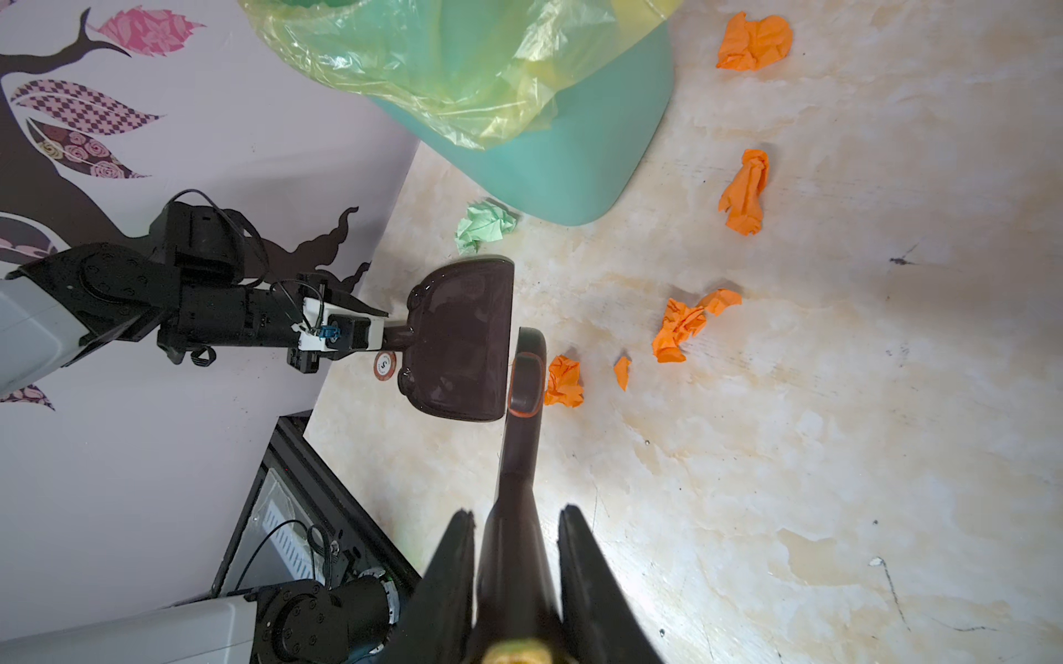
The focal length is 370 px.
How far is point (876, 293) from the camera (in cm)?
25.2
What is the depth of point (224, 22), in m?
0.400
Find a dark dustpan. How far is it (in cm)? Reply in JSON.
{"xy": [460, 339], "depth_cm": 41.6}
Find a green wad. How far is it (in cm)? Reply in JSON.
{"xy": [486, 224], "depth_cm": 41.3}
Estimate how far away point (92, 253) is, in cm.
28.1
